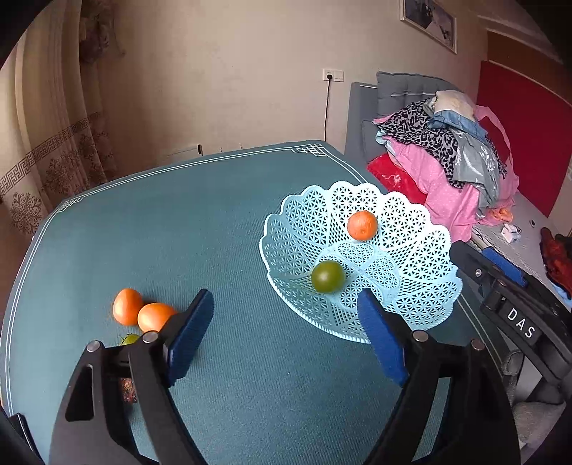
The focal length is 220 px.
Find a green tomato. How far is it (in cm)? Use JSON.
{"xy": [328, 277], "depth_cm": 20.7}
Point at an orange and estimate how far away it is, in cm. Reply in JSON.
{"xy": [362, 223], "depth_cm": 26.1}
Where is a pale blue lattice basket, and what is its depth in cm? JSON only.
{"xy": [406, 265], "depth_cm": 23.9}
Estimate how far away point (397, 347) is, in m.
0.07
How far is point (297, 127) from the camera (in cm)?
145.6
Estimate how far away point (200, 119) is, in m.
1.18
